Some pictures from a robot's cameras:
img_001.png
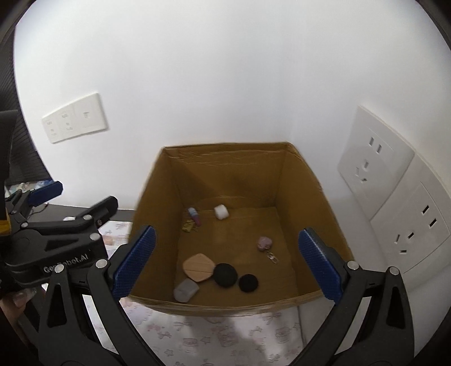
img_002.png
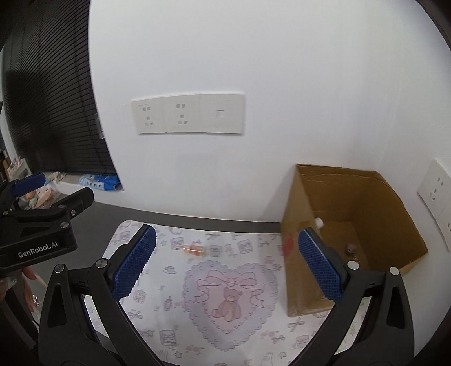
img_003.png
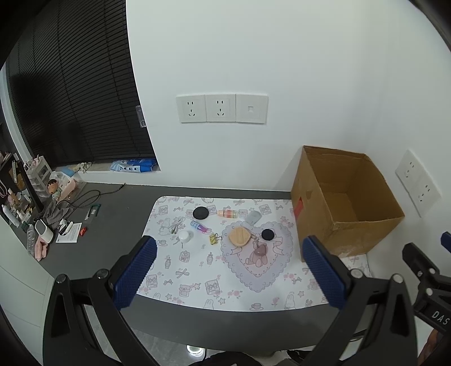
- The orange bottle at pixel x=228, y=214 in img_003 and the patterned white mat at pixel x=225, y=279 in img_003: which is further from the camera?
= orange bottle
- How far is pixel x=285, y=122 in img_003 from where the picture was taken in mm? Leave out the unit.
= 458
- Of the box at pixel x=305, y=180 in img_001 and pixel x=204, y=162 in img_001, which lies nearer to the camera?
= box at pixel x=305, y=180 in img_001
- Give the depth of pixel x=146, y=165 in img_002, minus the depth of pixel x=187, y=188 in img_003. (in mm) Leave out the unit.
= -250
